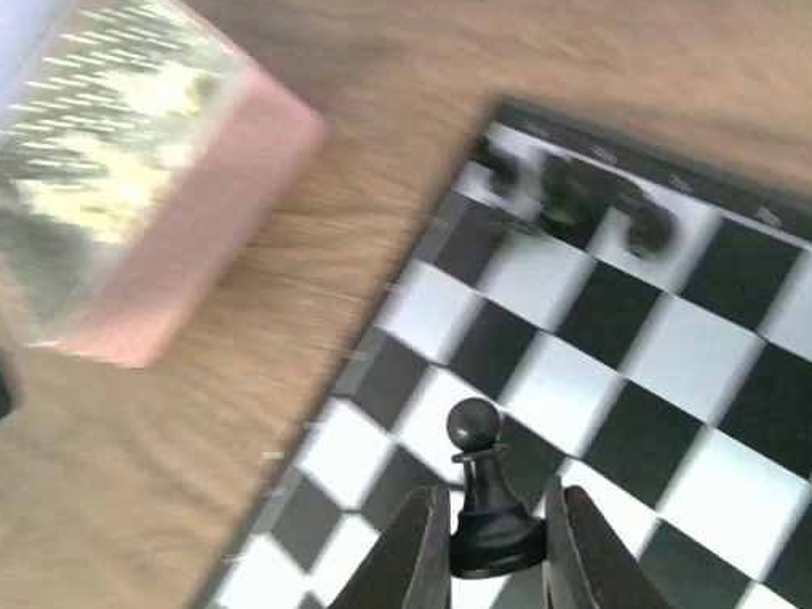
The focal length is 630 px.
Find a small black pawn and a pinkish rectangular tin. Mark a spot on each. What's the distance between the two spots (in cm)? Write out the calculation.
Small black pawn: pixel (485, 494), depth ≈ 9.5 cm
Pinkish rectangular tin: pixel (146, 219), depth ≈ 28.6 cm
Gap across the image ≈ 17.0 cm
Depth gap = 28.6 - 9.5 = 19.1 cm
Straight-line distance = √(gap across the image² + depth gap²) = √(17.0² + 19.1²) = 25.6 cm
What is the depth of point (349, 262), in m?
0.291
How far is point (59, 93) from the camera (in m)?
0.377
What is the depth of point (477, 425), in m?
0.094
